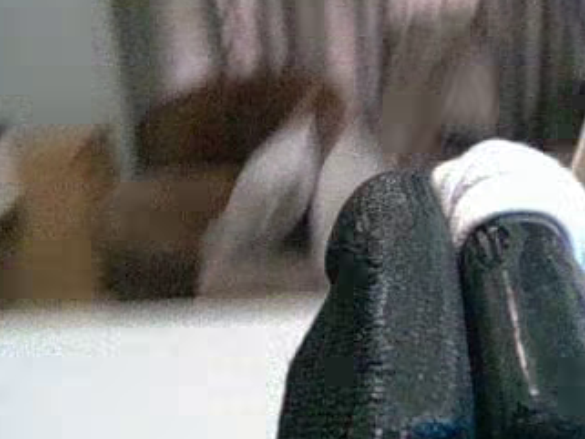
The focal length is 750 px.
Question: Work out how far the point at 469,381 is from the camera's viewpoint. Tell me briefly.
Answer: Estimated at 0.064m.

Question: how far between the point at 465,365 and the point at 463,354
Tell me briefly.
Answer: Somewhere around 0.001m.

Question: what's the real distance the point at 469,381 to the point at 534,274
Tell me briefly.
Answer: Straight line: 0.014m.

Question: Distance of the point at 482,303 from the lens? Tell me briefly.
Answer: That's 0.070m.

Question: What is the depth value of the point at 463,354? Tell me briefly.
Answer: Maybe 0.064m.

Question: What distance separates the point at 465,365 from the camera? Tell me briefly.
Answer: Roughly 0.064m.

Question: what depth is the point at 534,274 at
Tell me briefly.
Answer: I'd estimate 0.070m.

